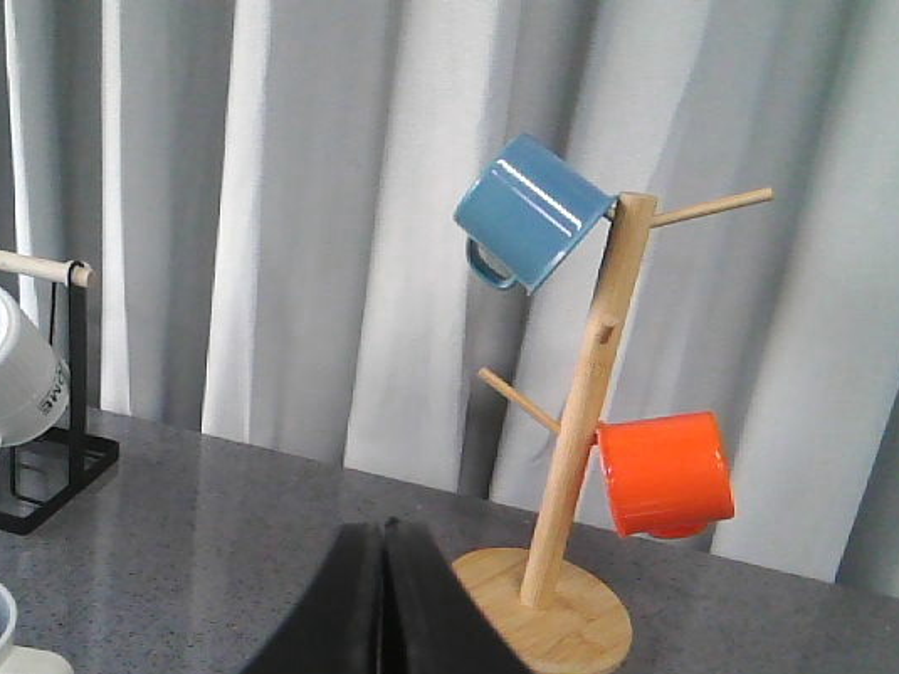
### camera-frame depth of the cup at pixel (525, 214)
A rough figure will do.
approximately 19 inches

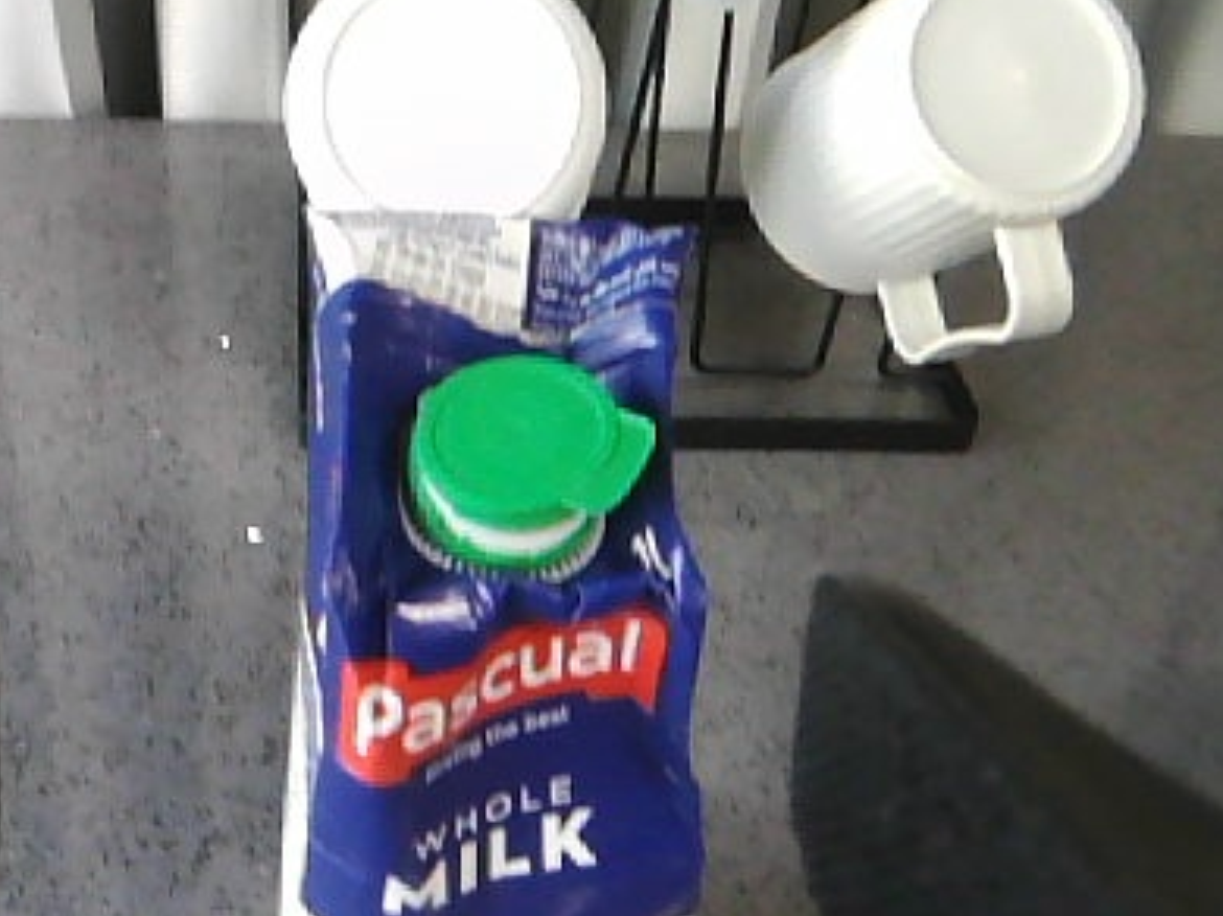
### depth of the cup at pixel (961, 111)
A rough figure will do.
approximately 16 inches

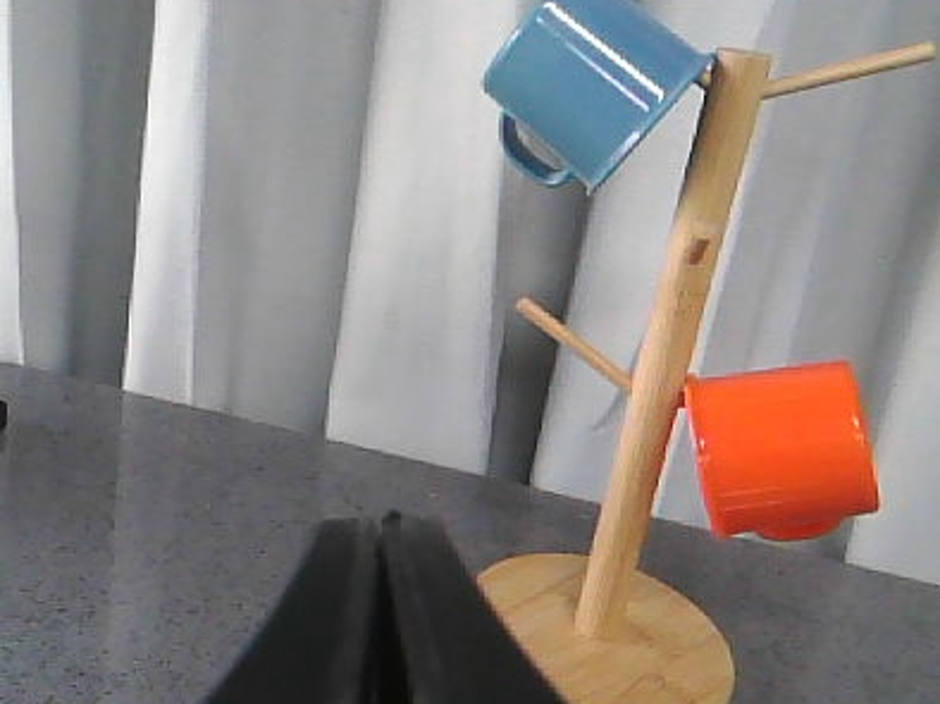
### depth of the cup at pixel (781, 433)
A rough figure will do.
approximately 19 inches

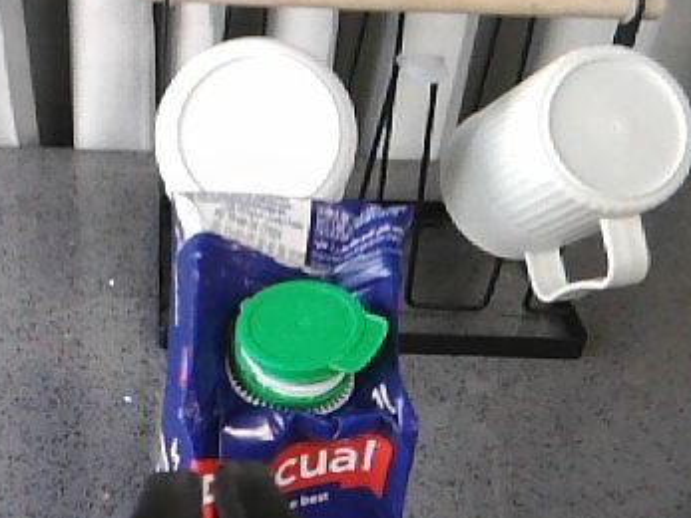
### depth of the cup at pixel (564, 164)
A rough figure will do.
approximately 16 inches

